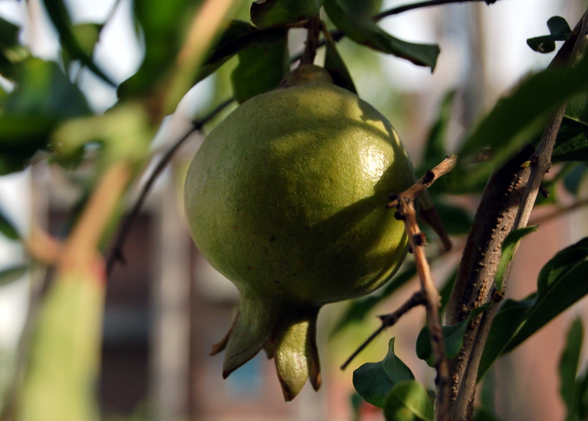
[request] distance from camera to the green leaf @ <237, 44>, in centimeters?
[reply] 28.4 centimeters
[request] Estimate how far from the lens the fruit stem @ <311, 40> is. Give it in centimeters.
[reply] 29.2 centimeters
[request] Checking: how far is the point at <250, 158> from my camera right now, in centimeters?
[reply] 24.9 centimeters
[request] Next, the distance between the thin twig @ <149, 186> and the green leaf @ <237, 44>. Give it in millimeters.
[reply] 86 millimeters
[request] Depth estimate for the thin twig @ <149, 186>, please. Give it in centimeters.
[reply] 34.9 centimeters
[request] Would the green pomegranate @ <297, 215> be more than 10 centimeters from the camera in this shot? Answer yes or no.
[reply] Yes
